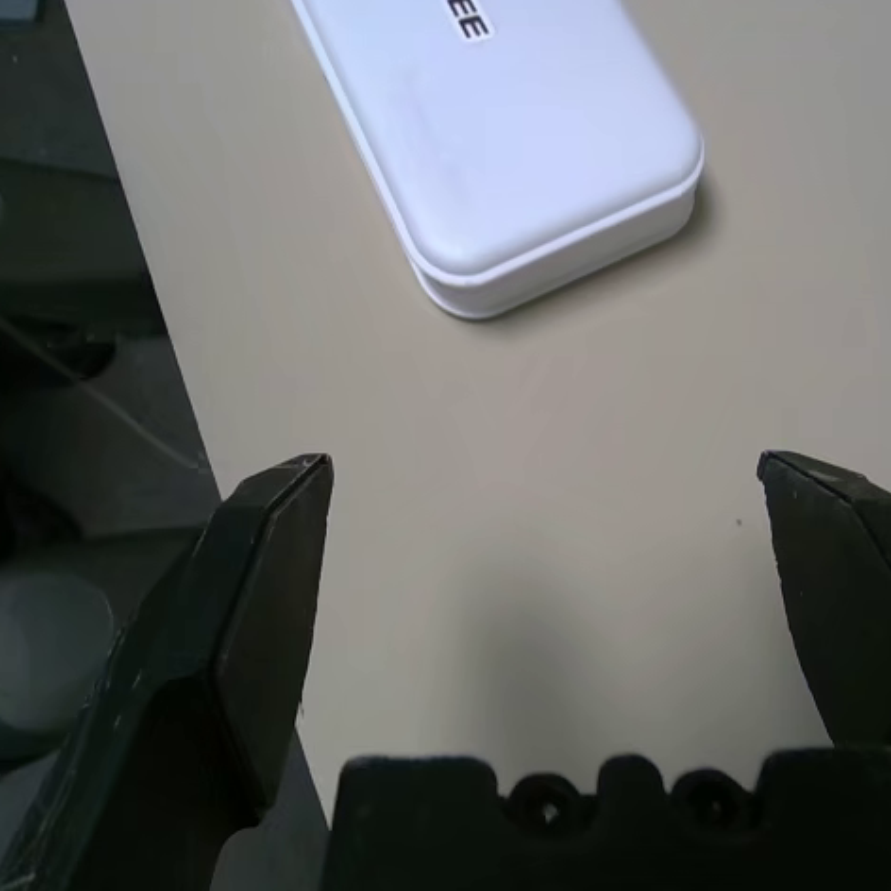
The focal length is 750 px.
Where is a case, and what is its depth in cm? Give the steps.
Position in the image: (501, 117)
Opposite edges: (364, 163), (641, 37)
Size in the image = sqrt((641 - 364)^2 + (163 - 37)^2) = 304 px
Physical size ≈ 8.7 cm
Distance = focal length * physical size / size in the image = 750 * 8.7 / 304 = 21.5 cm
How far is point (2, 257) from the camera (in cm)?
38.7
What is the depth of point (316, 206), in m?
0.228
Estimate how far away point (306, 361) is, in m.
0.215
